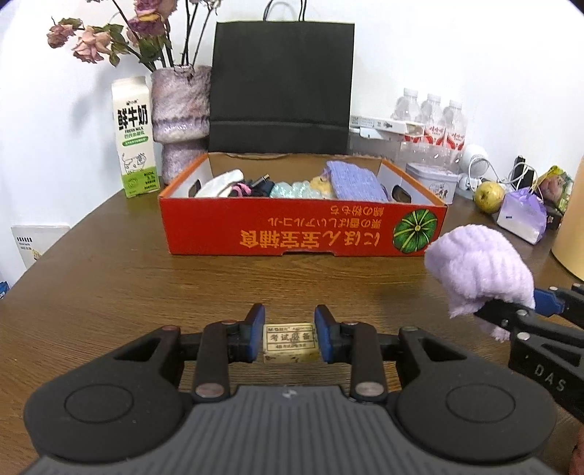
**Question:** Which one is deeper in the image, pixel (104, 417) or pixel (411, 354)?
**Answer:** Pixel (411, 354).

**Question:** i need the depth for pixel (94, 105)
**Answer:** 501 mm.

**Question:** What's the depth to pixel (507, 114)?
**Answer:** 498 mm.

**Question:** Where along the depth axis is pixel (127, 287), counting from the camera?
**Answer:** 242 mm.

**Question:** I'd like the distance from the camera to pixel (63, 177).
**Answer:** 591 mm.

